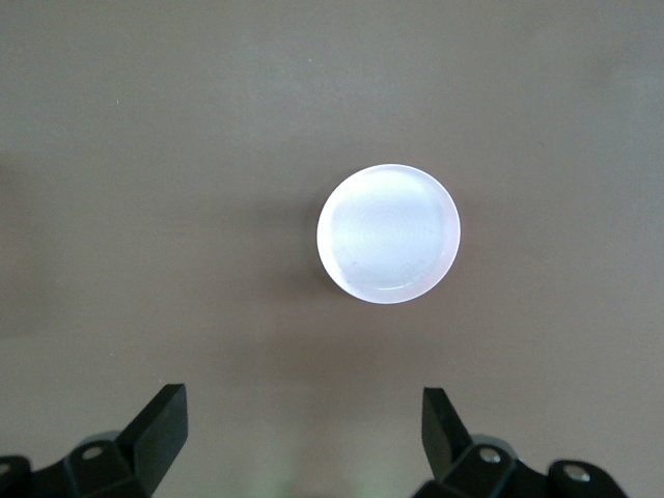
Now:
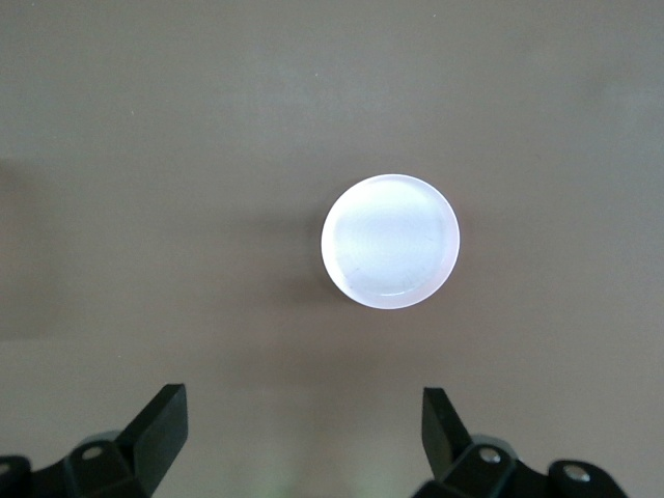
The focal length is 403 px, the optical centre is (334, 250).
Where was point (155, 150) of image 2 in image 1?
[143, 142]
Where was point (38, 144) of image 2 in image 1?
[21, 136]
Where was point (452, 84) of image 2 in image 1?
[452, 69]
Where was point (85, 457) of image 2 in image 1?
on the gripper
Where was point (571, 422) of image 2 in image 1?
[573, 416]
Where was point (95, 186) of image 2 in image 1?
[82, 179]
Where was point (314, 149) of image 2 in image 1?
[309, 139]
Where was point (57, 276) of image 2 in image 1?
[46, 273]
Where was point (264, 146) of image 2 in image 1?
[256, 136]
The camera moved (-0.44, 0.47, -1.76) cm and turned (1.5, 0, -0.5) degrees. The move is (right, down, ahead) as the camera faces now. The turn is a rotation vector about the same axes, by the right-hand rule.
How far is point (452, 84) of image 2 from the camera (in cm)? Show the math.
In image 1: (452, 69)
Lens distortion: small
Corrected for the turn = (452, 69) rotated by (-1.5, 0, 0.5) degrees = (452, 83)
Parallax in y = 83 − 84 = -1 px, too small to triangulate
Depth by eye ≈ 51.3 cm
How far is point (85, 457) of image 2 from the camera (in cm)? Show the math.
In image 1: it moves with the camera, so can't triangulate
Depth by eye ≈ 10.3 cm
